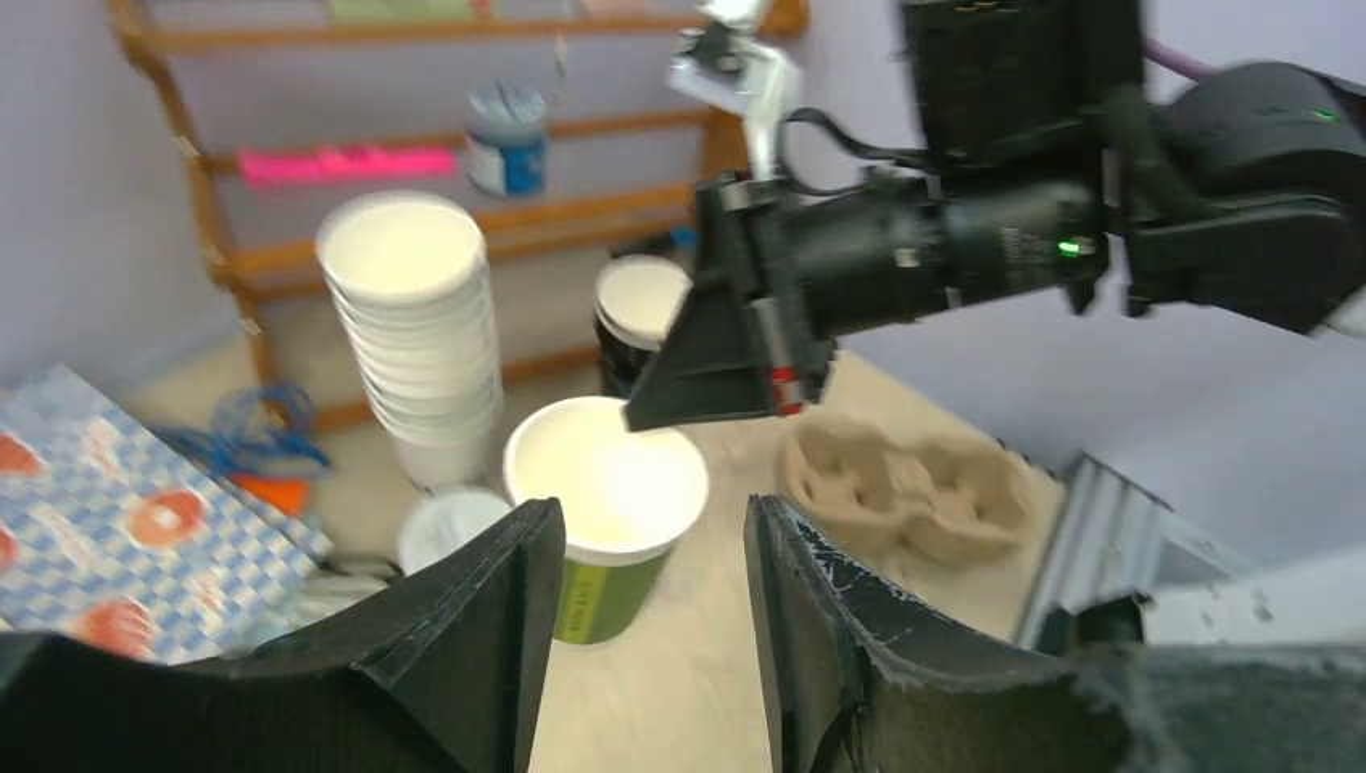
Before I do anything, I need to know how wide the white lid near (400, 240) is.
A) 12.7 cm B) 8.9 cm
B)
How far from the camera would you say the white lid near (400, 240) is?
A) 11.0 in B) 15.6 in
B)
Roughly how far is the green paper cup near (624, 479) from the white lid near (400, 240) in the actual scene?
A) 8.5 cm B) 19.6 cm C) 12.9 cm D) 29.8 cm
B)
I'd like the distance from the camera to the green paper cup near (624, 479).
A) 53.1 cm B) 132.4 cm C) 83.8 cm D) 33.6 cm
D)
